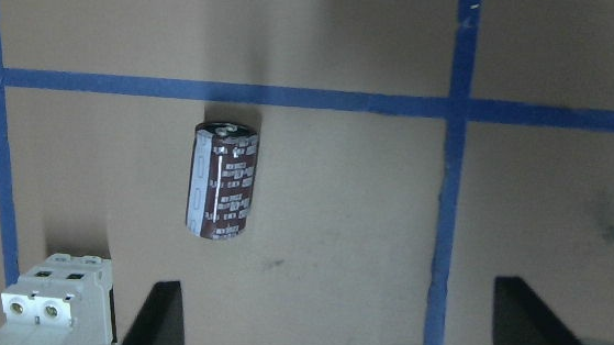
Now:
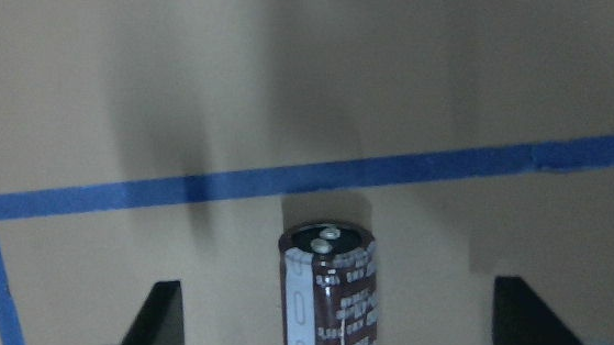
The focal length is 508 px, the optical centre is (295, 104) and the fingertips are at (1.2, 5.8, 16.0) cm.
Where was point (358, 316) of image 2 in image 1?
[237, 178]
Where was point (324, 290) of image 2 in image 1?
[218, 157]
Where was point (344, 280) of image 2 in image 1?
[230, 152]
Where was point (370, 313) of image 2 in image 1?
[245, 179]
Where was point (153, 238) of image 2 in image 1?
[113, 116]
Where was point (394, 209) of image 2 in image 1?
[278, 122]
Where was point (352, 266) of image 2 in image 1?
[236, 144]
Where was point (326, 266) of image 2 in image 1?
[221, 142]
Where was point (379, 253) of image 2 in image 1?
[262, 149]
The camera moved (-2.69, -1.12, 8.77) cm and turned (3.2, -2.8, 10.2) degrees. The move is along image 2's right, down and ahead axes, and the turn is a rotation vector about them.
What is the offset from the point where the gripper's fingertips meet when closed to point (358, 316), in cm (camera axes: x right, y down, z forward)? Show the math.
Match in image 1: (237, 178)
Lens distortion: small
Without the rotation = (237, 178) rotated by (-3.2, 2.8, -10.2) degrees = (278, 214)
Disparity in y = 214 - 316 = -102 px
Pixels from centre = 214 - 104 = 110 px
Depth = (focal length · move down - pixels from centre · move ahead) / disparity = (508 · (-1.12) - 110 · 8.77) / (-102) = (-568.96 - 964.7) / (-102) = -1533.66 / (-102) = 15.0 cm
Right of the camera = (x - centre x) · depth / focal length = (358 - 295) · 15.0 / 508 = 1.9 cm
Down from the camera = (y - centre y) · depth / focal length = (316 - 104) · 15.0 / 508 = 6.3 cm
From the fingertips = (right, down, depth) - fingertips = (1.9, 6.3, 15.0) - (1.2, 5.8, 16.0) = (0.7, 0.5, -1.0) cm
Would the fingertips close on that exact spot? yes
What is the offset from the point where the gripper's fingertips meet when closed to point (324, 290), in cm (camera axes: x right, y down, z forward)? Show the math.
Match in image 1: (218, 157)
Lens distortion: small
Without the rotation = (218, 157) rotated by (-3.2, 2.8, -10.2) degrees = (256, 196)
Disparity in y = 196 - 290 = -94 px
Pixels from centre = 196 - 104 = 92 px
Depth = (focal length · move down - pixels from centre · move ahead) / disparity = (508 · (-1.12) - 92 · 8.77) / (-94) = (-568.96 - 806.84) / (-94) = -1375.8 / (-94) = 14.6 cm
Right of the camera = (x - centre x) · depth / focal length = (324 - 295) · 14.6 / 508 = 0.8 cm
Down from the camera = (y - centre y) · depth / focal length = (290 - 104) · 14.6 / 508 = 5.3 cm
From the fingertips = (right, down, depth) - fingertips = (0.8, 5.3, 14.6) - (1.2, 5.8, 16.0) = (-0.4, -0.5, -1.4) cm
Would the fingertips close on that exact spot? yes
